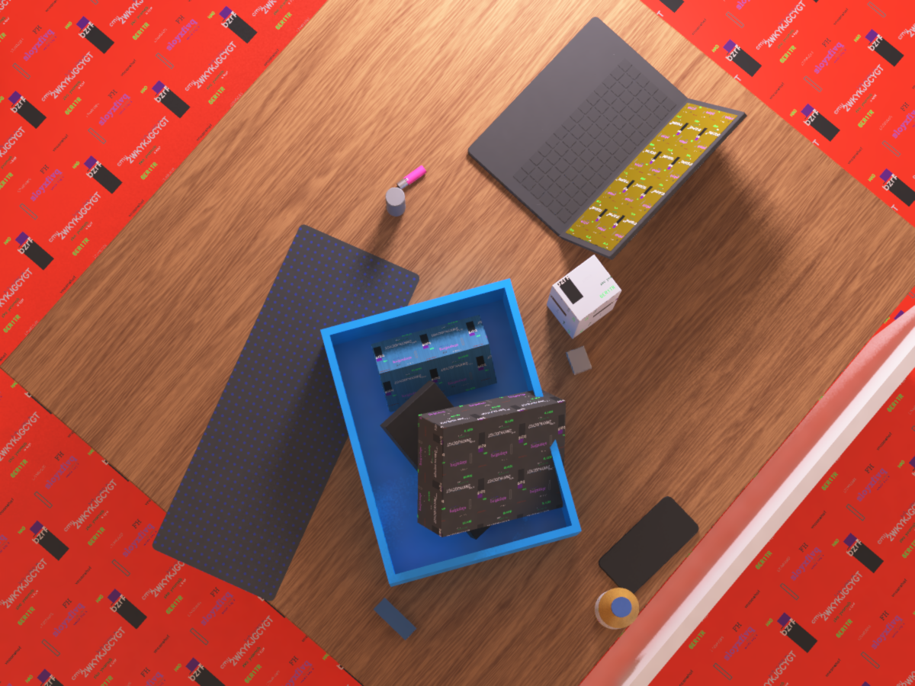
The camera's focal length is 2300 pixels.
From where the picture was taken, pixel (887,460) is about 15 feet away.
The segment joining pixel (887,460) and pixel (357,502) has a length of 4 feet.
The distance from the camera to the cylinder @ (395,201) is 12 feet.
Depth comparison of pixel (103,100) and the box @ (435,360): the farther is pixel (103,100).
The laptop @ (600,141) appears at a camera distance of 12 feet.
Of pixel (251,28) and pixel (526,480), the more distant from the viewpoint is pixel (251,28).
